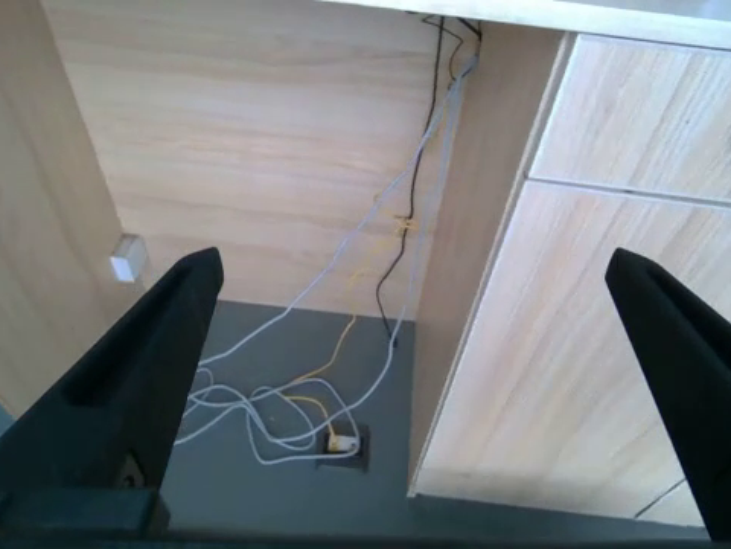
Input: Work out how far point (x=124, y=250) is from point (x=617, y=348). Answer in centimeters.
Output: 103.0 cm
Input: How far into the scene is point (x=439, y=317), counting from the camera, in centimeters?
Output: 86.1 cm
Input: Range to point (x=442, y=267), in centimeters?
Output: 88.8 cm
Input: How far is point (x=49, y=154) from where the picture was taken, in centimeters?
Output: 92.6 cm
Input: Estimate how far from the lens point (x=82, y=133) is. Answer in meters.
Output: 1.013 m
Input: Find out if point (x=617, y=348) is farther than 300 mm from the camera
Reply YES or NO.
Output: YES
